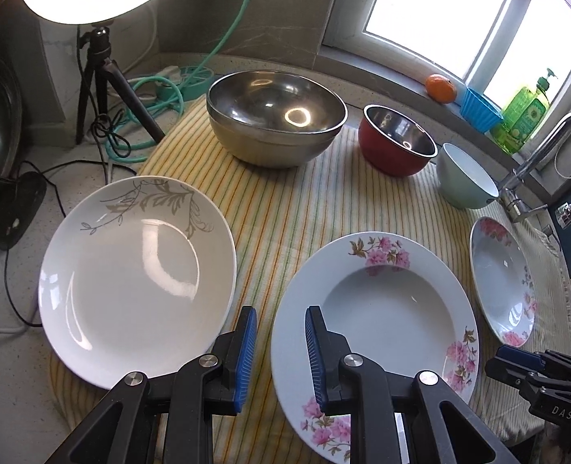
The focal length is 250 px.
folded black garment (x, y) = No folded black garment in view.
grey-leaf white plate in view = Yep.
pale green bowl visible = Yep.
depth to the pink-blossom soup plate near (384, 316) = 199 mm.
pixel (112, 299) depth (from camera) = 166 mm.
